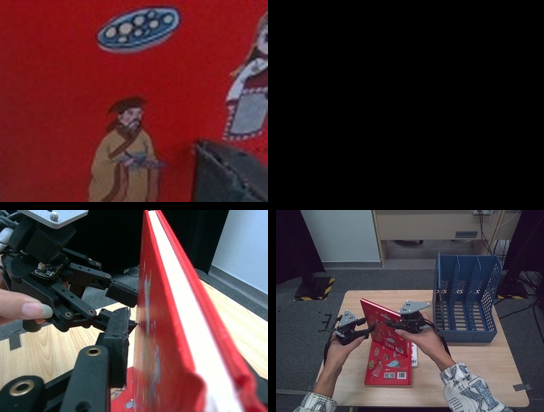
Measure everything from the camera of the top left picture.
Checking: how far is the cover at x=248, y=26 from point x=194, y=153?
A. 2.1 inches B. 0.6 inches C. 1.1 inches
C.
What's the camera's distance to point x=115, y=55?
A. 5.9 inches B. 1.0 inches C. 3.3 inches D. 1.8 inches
C.
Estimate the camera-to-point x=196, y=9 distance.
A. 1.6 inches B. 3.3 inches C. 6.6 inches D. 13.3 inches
B.
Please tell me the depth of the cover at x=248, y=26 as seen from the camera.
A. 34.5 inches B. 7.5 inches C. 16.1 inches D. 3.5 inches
D.
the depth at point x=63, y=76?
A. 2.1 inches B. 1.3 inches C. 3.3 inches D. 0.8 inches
C.
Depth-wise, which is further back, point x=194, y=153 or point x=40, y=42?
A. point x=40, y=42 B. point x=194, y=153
B.
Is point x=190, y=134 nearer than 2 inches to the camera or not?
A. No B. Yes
A.
